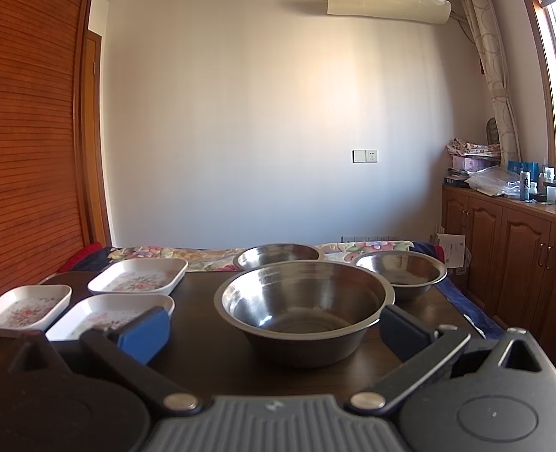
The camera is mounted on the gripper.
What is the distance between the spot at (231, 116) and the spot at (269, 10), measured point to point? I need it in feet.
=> 2.8 ft
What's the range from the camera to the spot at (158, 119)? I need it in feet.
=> 6.9 ft
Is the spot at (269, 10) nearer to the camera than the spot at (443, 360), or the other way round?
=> The spot at (443, 360)
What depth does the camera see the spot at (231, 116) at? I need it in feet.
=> 6.8 ft
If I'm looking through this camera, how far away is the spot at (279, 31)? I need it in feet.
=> 6.3 ft
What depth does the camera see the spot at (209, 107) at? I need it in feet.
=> 6.8 ft
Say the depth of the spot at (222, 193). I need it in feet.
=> 7.2 ft
